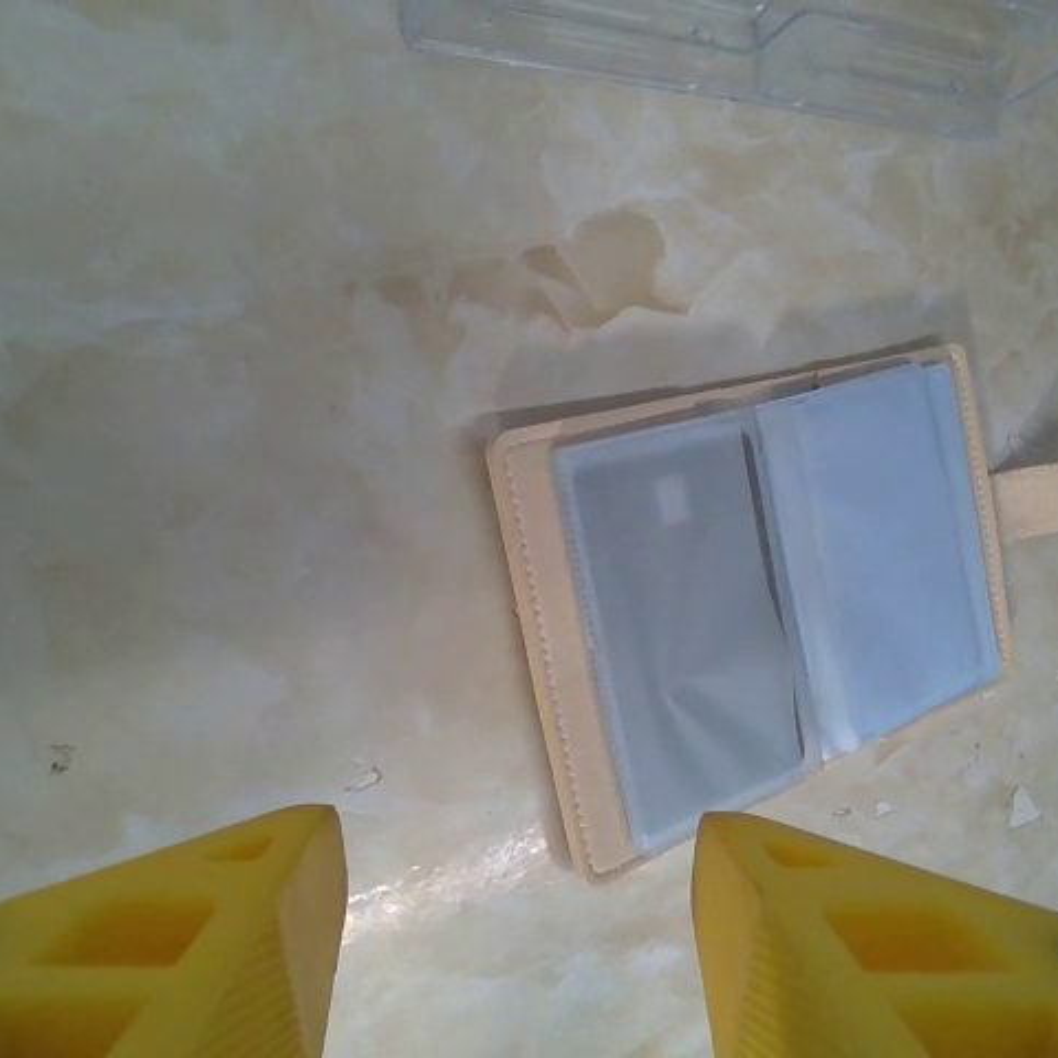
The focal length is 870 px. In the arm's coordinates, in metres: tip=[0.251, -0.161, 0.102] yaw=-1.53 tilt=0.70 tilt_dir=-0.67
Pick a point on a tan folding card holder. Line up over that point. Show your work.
Tan folding card holder: at (602, 490)
Where the gripper would land: (303, 731)
Error right in the image: about 0.067 m
Error up in the image: about 0.051 m
Image right, in the arm's axes = (cos(yaw), sin(yaw)) = (cos(-1.53), sin(-1.53)) = (0.041, -0.999)
Image up, in the arm's axes = (-sin(yaw), cos(yaw)) = (0.999, 0.041)
Move = error right * image right + error up * image up = 0.067 * (0.041, -0.999) + 0.051 * (0.999, 0.041) = (0.054, -0.065) m
Goal = tip + move = (0.251, -0.161) + (0.054, -0.065) = (0.305, -0.226) m
Length of the move = sqrt(0.054^2 + (-0.065)^2) = 0.085 m
Lined up already (within 0.02 m)? 0.085 >= 0.02, so no
